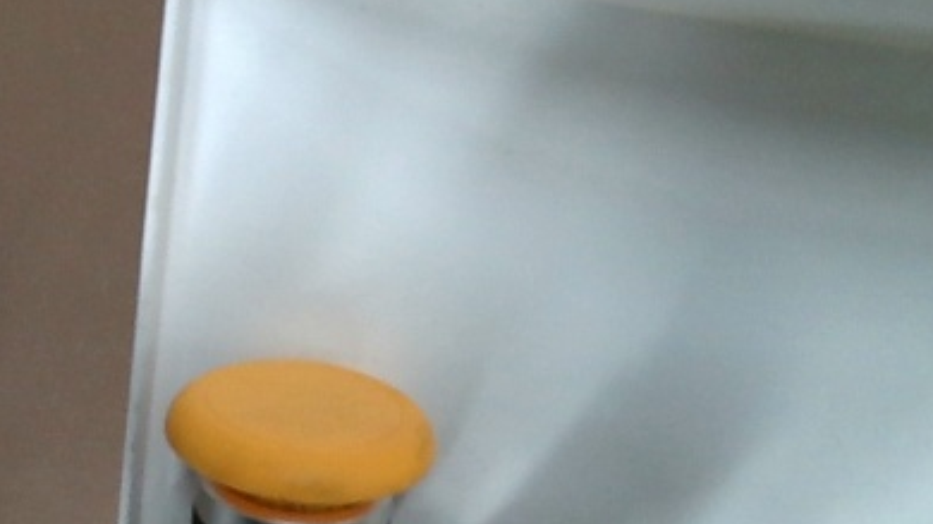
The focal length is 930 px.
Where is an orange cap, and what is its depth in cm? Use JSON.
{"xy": [285, 431], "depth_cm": 12.6}
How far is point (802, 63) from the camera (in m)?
0.129
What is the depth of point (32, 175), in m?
0.362
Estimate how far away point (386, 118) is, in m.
0.138
